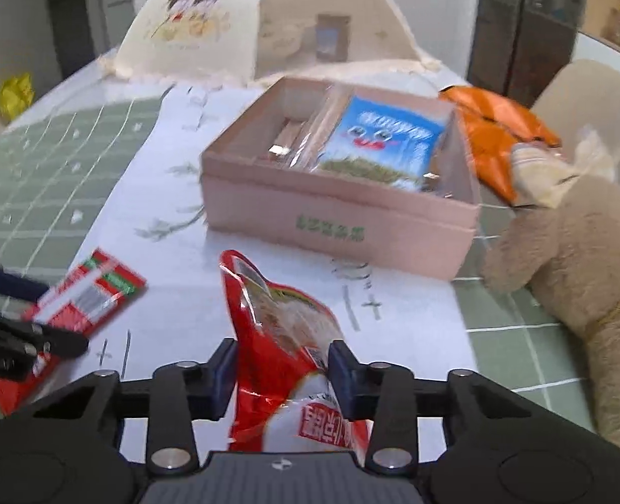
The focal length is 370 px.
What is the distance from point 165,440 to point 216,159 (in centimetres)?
22.1

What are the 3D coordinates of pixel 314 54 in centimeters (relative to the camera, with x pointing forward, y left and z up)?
(67.5, -1.4, 39.3)

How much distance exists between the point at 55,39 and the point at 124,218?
10.933ft

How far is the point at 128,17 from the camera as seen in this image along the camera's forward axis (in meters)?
3.015

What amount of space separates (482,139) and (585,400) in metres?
0.280

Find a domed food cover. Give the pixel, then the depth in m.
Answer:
[236, 20], 0.534 m

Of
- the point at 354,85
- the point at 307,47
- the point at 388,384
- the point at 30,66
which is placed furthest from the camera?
the point at 30,66

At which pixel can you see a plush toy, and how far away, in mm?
[589, 281], 188 mm

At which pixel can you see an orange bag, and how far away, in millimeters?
(497, 131), 344 millimeters

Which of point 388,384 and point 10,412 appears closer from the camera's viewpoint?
point 388,384

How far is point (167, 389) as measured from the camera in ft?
0.254

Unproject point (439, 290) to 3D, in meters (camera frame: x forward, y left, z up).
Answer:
(0.260, -0.094, -0.028)

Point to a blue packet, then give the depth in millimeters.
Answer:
(382,141), 304 millimeters

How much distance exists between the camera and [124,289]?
0.779 ft

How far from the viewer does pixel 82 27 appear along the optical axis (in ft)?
8.803

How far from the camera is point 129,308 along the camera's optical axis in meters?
0.236

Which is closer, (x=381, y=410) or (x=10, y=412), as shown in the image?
(x=381, y=410)

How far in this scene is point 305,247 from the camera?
0.282m

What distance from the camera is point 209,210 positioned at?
283mm

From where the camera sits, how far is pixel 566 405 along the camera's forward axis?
0.190 m

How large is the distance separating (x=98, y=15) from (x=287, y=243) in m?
4.204
